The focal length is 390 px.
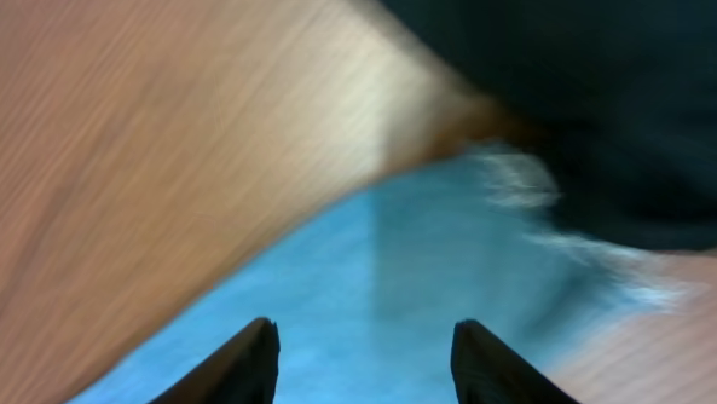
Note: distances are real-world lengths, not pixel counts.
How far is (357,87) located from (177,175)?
11.2cm

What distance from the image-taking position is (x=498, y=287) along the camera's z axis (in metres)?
0.204

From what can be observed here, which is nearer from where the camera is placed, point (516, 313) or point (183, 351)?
point (516, 313)

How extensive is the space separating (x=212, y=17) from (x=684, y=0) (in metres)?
0.206

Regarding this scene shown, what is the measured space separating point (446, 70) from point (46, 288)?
280mm

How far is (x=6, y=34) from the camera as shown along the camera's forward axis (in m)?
0.211

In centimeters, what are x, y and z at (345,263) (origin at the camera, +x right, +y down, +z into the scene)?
(-0.7, 3.3, 21.5)

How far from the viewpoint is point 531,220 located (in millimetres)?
193

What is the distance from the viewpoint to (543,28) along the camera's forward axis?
16.6 centimetres

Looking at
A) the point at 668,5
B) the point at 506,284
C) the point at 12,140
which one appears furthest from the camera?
the point at 12,140

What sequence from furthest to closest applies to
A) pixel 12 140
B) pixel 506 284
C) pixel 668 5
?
pixel 12 140, pixel 506 284, pixel 668 5

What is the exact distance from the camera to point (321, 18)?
184 millimetres

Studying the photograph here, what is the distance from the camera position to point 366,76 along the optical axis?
18.8 cm

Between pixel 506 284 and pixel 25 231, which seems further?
pixel 25 231

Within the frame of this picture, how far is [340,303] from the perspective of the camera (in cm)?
22.2

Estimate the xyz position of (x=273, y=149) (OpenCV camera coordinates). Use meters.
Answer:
(-0.044, -0.028, 0.206)

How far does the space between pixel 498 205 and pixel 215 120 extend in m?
0.152

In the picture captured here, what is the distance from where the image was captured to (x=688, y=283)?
0.627 feet

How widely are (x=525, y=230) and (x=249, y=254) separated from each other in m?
0.149

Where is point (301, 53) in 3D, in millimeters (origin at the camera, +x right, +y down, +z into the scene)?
(-28, -72, 190)

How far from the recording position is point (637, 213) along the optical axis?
0.178 m

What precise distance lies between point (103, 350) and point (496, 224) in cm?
26.2

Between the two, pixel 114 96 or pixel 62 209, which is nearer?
pixel 114 96
